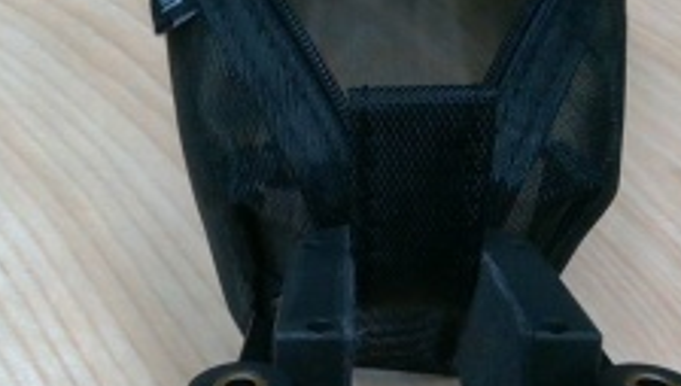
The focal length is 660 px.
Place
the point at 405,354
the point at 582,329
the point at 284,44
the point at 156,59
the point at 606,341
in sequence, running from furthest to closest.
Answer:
the point at 156,59, the point at 606,341, the point at 405,354, the point at 284,44, the point at 582,329

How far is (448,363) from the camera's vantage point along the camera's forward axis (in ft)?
0.403

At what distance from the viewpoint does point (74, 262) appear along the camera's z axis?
16.0 centimetres

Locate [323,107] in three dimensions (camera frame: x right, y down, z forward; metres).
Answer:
(-0.002, -0.012, 0.092)

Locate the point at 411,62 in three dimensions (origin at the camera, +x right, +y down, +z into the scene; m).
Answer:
(0.022, -0.040, 0.210)

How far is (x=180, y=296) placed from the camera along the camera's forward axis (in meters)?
0.156

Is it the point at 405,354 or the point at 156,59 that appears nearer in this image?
the point at 405,354

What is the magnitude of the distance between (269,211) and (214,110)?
17 mm

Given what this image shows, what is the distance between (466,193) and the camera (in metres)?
0.089

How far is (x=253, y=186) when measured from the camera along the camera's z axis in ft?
0.318

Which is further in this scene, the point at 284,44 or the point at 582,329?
the point at 284,44

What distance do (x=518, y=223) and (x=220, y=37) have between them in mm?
53

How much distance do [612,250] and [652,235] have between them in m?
0.014

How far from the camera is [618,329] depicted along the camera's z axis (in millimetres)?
158

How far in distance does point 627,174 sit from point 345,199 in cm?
12.9

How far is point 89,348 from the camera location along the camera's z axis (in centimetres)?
14.6

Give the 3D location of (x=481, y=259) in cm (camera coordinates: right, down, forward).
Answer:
(2.0, 0.9, 9.2)

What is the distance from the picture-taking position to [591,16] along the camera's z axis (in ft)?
0.353

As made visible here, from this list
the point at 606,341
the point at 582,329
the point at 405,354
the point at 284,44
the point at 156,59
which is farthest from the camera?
the point at 156,59

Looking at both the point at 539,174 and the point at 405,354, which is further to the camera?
the point at 405,354

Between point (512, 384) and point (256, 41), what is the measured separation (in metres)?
0.059

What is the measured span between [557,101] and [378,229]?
0.034m

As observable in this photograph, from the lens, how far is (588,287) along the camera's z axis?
16.5 cm
